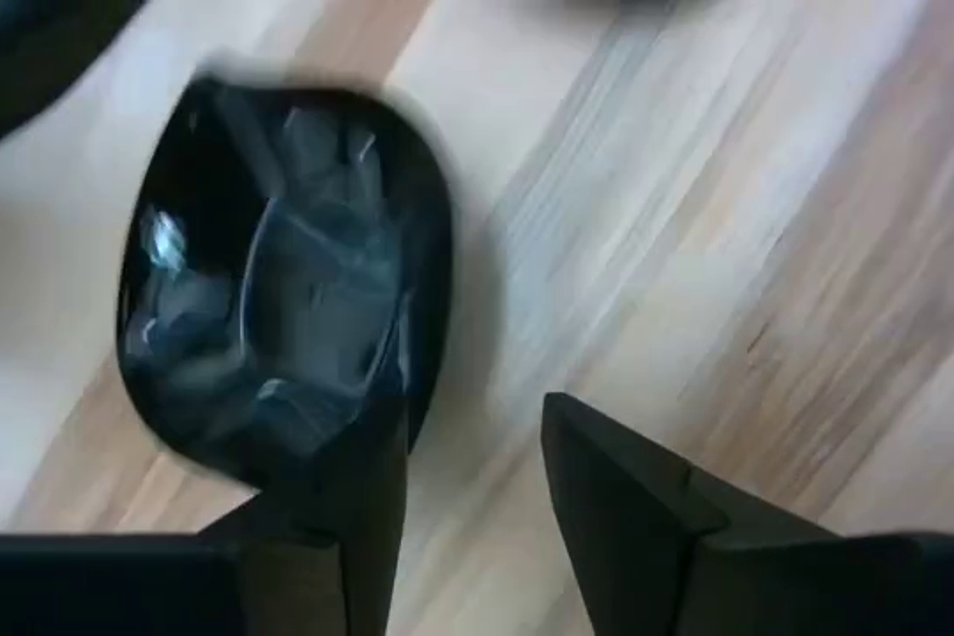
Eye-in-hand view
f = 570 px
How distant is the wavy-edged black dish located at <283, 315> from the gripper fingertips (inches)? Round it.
2 inches
